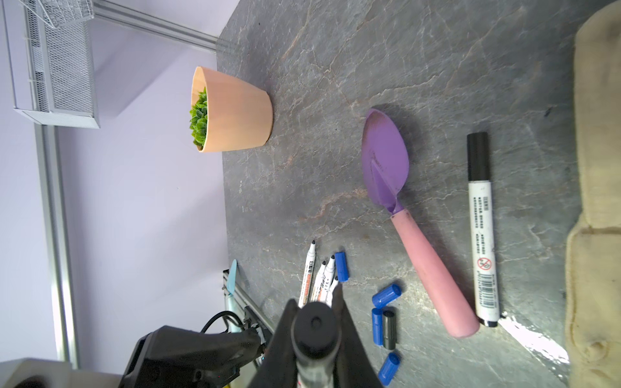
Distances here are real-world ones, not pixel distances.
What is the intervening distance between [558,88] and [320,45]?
0.841 ft

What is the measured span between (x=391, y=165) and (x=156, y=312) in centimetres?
82.0

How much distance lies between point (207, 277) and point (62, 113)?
54.6 centimetres

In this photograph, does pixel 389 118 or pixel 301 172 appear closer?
pixel 389 118

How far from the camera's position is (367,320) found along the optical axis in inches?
10.74

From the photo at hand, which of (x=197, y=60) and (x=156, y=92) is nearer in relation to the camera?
(x=156, y=92)

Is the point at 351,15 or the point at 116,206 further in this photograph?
the point at 116,206

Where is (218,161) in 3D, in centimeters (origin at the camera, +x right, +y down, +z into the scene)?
(-32.2, -7.9, 73.2)

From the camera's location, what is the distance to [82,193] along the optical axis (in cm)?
55.3

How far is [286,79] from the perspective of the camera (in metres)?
0.377

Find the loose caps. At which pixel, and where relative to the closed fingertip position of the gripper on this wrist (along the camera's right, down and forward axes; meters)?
(387,295), offset (0.079, 0.058, 0.139)

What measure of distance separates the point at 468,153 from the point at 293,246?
30.5cm

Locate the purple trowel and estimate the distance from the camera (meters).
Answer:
[387,160], 0.202 meters

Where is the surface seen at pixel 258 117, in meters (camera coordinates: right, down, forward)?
(-0.101, -0.118, 0.398)

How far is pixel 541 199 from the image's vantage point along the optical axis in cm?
14.5

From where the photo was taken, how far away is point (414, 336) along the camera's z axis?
223mm

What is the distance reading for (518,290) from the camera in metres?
0.157

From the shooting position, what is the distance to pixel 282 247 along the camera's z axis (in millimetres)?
430

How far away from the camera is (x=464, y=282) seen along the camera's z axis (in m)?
0.184
